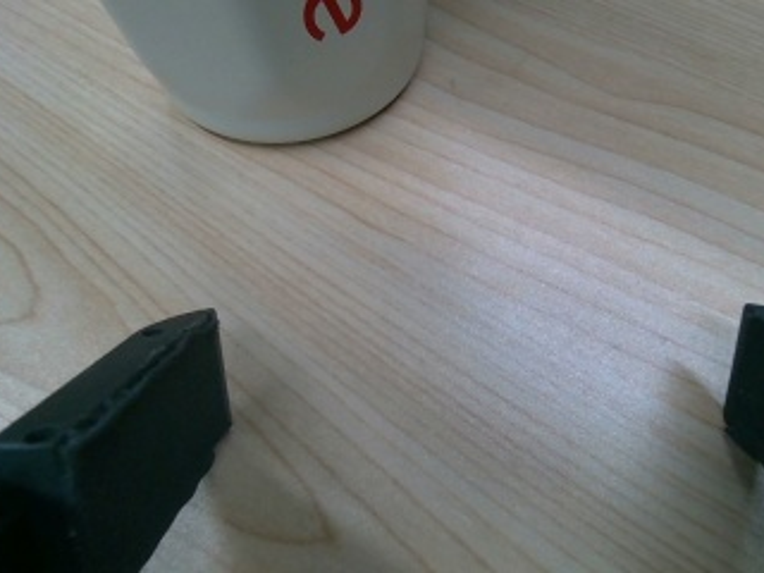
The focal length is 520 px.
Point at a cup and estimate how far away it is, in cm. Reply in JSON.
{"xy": [278, 70], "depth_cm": 10.1}
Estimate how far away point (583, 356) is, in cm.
10.1
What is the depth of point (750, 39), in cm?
14.3
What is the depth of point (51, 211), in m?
0.12
